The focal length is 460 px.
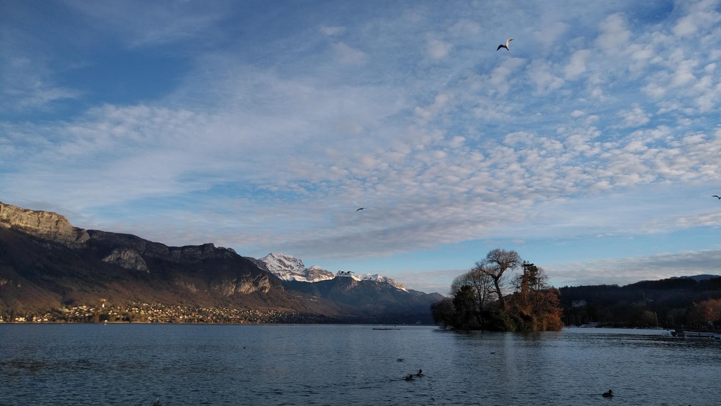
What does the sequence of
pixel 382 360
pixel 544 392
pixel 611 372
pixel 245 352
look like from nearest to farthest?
pixel 544 392 → pixel 611 372 → pixel 382 360 → pixel 245 352

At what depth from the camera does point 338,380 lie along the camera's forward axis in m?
39.3

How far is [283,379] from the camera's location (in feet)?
132

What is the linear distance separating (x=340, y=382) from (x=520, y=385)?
1448 centimetres

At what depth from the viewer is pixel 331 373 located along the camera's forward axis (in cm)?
4434

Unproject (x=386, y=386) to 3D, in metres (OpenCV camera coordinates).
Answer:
(2.06, 14.55, 36.38)

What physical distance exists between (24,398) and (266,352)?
134ft

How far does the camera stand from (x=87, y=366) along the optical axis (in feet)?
165

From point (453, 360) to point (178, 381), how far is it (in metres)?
30.8

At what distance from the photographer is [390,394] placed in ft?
108

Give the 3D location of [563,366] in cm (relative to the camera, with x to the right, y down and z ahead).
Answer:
(2158, 1731, 4866)

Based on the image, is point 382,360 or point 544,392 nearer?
point 544,392

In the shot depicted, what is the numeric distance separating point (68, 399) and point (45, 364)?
25710 millimetres

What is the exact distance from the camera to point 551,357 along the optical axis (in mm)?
56438

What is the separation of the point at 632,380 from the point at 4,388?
166 feet

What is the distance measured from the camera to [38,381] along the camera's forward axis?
126 ft

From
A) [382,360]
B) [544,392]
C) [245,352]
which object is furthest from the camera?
[245,352]

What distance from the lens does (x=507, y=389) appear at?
113 ft

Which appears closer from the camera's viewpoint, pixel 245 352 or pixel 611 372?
pixel 611 372

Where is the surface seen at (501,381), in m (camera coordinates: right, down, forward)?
(11.75, 14.87, 38.19)

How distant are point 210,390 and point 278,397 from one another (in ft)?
22.5

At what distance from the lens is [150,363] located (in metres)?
54.2

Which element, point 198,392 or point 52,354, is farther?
point 52,354
